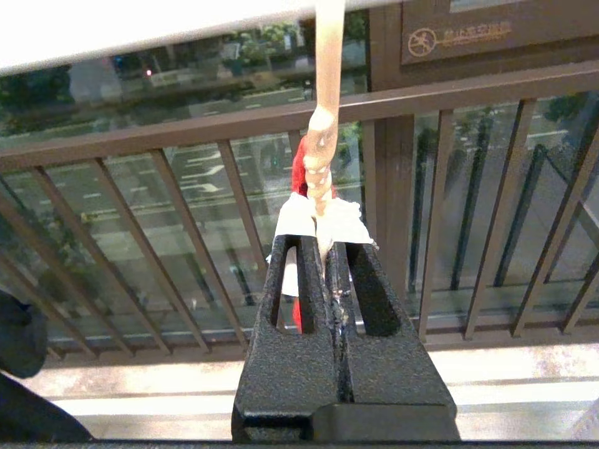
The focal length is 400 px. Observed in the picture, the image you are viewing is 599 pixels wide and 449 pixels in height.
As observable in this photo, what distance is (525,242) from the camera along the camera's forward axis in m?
0.907

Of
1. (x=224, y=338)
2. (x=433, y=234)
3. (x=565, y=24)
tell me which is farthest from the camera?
(x=224, y=338)

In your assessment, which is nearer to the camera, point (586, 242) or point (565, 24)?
point (565, 24)

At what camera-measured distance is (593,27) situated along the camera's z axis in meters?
0.580

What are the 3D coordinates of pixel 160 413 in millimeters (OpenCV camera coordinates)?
(-513, 697, 1451)

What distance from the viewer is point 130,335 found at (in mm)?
1298

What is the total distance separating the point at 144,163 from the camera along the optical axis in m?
0.780

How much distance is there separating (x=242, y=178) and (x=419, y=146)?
338 millimetres

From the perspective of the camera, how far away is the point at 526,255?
93.6 cm

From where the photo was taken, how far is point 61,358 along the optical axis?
1365 millimetres

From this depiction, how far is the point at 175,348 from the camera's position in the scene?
4.272ft

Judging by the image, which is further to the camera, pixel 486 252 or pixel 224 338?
pixel 224 338

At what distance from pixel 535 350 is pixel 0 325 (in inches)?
46.82

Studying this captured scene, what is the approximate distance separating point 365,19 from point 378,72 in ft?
0.264

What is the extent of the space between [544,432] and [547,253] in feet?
1.976

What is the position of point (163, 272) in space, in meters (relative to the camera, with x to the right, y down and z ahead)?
(-0.343, 0.122, 1.000)

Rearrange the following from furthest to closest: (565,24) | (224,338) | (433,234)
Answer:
(224,338) → (433,234) → (565,24)

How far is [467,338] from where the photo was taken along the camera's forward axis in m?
1.094

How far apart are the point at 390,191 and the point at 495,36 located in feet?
1.001

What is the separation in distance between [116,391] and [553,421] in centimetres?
132.4

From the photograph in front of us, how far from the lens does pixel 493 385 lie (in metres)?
1.057

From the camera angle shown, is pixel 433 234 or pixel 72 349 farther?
pixel 72 349

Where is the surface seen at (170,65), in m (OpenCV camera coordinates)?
(-0.216, -0.267, 0.667)
